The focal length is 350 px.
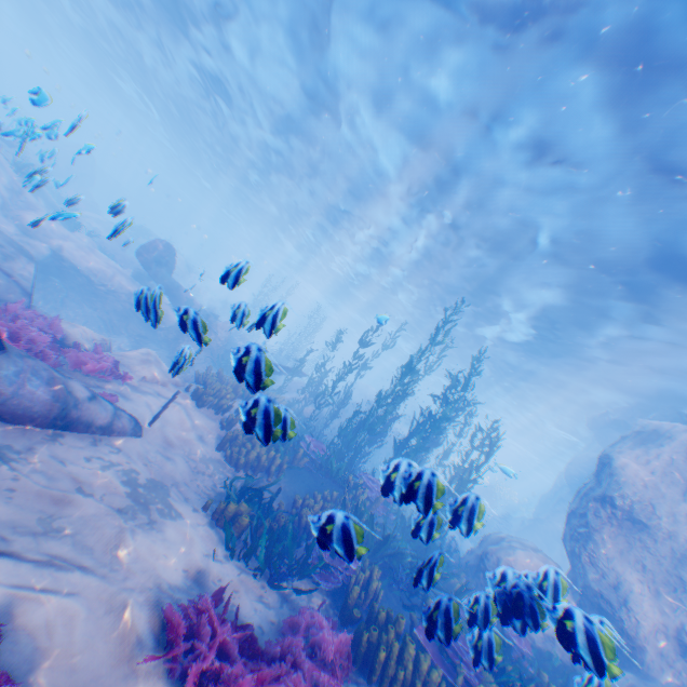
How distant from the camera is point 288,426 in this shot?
3939mm

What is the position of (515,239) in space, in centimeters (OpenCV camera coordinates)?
(718, -435, 1438)

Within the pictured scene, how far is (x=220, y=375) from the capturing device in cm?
1343

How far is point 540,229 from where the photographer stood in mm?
13009

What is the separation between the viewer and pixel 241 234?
2392 inches

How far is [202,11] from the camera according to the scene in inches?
620

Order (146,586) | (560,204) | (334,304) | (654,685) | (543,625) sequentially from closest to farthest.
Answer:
(543,625), (146,586), (654,685), (560,204), (334,304)

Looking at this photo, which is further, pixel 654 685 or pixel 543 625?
pixel 654 685

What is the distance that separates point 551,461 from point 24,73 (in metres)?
128

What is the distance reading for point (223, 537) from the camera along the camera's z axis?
632 cm

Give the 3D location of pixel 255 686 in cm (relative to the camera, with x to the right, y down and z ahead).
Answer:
(-97, 376, 381)

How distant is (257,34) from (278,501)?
59.3ft

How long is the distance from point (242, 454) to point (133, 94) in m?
40.9

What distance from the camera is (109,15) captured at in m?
22.7

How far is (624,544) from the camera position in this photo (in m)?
10.2

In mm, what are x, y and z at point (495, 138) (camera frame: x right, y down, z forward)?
(4887, -6598, 11094)

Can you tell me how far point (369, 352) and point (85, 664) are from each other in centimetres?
7390

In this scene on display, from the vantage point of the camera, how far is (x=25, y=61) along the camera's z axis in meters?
61.1

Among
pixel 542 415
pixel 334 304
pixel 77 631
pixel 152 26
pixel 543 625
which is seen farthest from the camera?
pixel 334 304

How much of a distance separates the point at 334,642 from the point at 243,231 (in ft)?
192

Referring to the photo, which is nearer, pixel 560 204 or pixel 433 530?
pixel 433 530

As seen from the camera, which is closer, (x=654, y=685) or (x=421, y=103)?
(x=654, y=685)

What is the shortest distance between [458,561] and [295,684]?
1004cm
